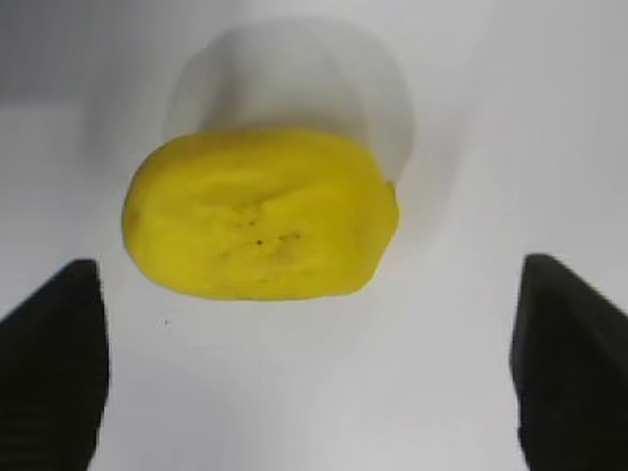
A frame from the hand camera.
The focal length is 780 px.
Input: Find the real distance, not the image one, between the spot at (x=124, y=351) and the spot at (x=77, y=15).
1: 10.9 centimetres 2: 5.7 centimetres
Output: 1
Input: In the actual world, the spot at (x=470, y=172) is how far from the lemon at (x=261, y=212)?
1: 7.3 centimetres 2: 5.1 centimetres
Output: 1
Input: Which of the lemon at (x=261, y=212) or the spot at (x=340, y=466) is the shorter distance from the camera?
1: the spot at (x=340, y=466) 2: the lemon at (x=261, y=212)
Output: 2
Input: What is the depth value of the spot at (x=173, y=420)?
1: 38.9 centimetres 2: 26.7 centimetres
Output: 2
